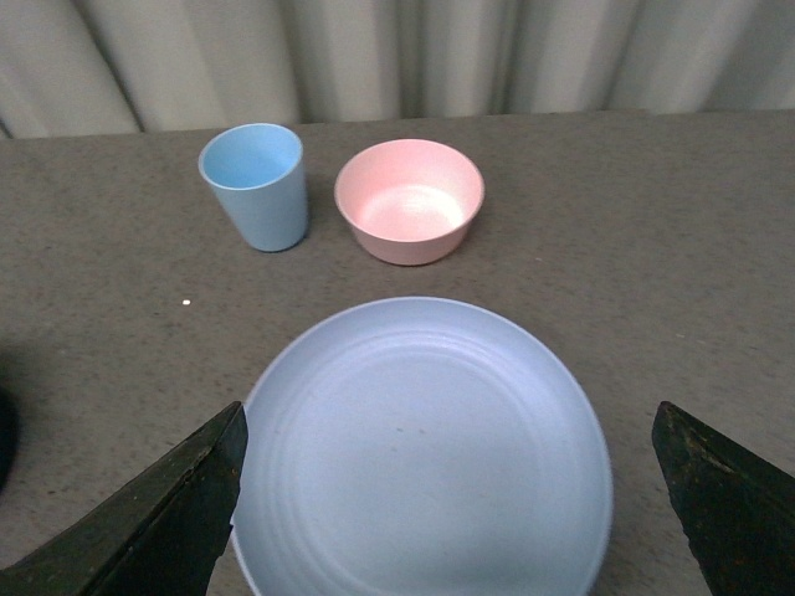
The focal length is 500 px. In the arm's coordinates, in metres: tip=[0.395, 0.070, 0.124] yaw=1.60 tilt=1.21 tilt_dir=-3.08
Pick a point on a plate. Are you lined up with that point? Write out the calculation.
Plate: at (426, 453)
Spot straight below the gripper: (436, 593)
Error right in the image ≈ -0.004 m
Error up in the image ≈ 0.076 m
Image right, in the arm's axes = (cos(yaw), sin(yaw)) = (cos(1.60), sin(1.60)) = (-0.029, 1.000)
Image up, in the arm's axes = (-sin(yaw), cos(yaw)) = (-1.000, -0.029)
Move = error right * image right + error up * image up = -0.004 * (-0.029, 1.000) + 0.076 * (-1.000, -0.029) = (-0.076, -0.006) m
Goal = tip + move = (0.395, 0.070) + (-0.076, -0.006) = (0.319, 0.064) m
Distance to move = sqrt((-0.076)^2 + (-0.006)^2) = 0.076 m
Lined up (within 0.02 m)? 0.076 >= 0.02, so no
